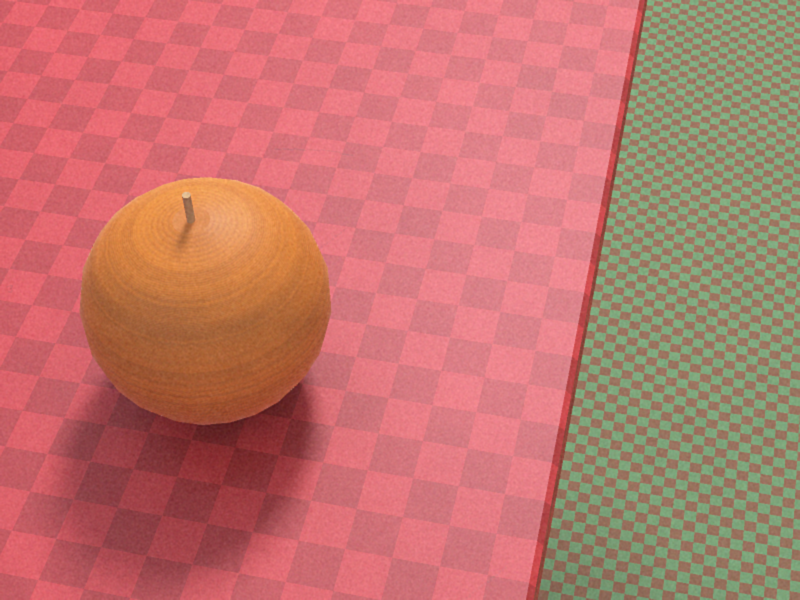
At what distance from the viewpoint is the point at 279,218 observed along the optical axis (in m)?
0.426

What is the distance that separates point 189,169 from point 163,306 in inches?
5.32

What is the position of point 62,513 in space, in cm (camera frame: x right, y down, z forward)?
(-10.1, 6.4, 43.4)

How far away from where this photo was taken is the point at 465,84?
557mm

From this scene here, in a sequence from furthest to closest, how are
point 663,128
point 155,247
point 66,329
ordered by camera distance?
point 663,128 → point 66,329 → point 155,247

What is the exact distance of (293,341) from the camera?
42.0 centimetres

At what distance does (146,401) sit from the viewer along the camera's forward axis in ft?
1.391

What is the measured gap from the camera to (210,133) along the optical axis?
543 millimetres

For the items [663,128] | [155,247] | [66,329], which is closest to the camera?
[155,247]

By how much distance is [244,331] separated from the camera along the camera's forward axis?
0.408 meters

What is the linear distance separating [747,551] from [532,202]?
36.49 inches

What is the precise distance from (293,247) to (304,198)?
0.326 ft

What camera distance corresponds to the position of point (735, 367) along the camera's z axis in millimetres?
1499

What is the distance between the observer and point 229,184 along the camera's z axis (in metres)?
0.432

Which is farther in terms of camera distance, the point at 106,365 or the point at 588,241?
the point at 588,241

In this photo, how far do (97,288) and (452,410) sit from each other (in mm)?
117

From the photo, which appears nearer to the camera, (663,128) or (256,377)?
(256,377)

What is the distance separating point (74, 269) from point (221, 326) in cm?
11.4

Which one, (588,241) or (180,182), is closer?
(180,182)

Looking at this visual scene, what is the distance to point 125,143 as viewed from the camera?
0.540 meters

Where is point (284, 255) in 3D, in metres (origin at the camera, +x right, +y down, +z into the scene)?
(-0.033, -0.013, 0.418)

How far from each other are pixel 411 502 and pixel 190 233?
10.4 cm

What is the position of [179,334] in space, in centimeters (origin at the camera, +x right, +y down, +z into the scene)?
(-6.2, 1.0, 40.5)
